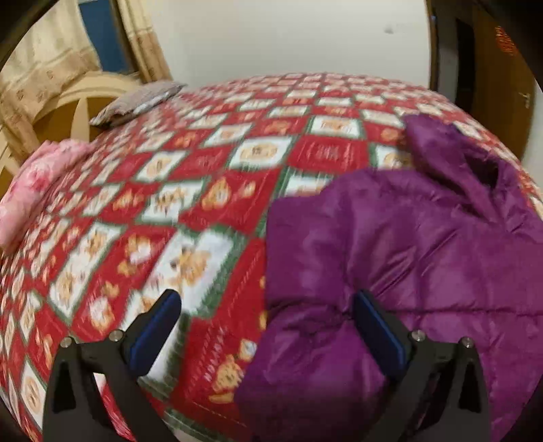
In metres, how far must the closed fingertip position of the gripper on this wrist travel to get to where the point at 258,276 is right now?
0.016

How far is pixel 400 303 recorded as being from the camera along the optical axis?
96 millimetres

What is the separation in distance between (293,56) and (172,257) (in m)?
1.958

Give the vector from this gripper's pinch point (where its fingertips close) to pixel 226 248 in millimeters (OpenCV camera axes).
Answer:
(-33, -24, 36)

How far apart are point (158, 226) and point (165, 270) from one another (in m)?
0.063

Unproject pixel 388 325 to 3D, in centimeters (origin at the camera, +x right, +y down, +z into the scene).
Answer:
(5.2, 4.0, 7.4)

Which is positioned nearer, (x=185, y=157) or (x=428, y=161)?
(x=428, y=161)

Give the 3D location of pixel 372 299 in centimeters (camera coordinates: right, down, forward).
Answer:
(5.3, 3.3, 9.3)

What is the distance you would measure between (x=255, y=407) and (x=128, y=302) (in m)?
0.135

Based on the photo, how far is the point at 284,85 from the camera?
59.1cm

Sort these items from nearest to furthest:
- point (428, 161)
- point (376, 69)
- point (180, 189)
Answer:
point (428, 161)
point (180, 189)
point (376, 69)

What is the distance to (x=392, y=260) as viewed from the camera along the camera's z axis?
110 millimetres

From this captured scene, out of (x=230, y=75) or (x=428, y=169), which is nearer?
(x=428, y=169)

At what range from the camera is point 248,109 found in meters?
0.421

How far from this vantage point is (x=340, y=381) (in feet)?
0.240

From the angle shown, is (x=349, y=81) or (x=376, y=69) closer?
(x=349, y=81)

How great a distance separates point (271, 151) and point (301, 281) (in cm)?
20.1

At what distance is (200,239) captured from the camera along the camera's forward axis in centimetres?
17.5

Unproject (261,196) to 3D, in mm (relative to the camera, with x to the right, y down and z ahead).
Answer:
(-6, -36, 200)

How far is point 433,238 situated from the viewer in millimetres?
112

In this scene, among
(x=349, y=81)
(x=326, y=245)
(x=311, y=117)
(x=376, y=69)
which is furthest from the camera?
(x=376, y=69)

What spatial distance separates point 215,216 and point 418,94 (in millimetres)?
887

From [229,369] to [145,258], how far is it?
129 millimetres

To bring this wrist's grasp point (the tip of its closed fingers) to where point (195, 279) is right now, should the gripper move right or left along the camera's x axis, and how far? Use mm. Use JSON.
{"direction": "left", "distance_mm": 54}

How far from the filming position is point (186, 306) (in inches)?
5.36

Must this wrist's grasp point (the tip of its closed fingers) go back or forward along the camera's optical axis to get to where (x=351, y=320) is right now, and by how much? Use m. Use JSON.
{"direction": "back", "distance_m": 0.029}

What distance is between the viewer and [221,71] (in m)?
1.482
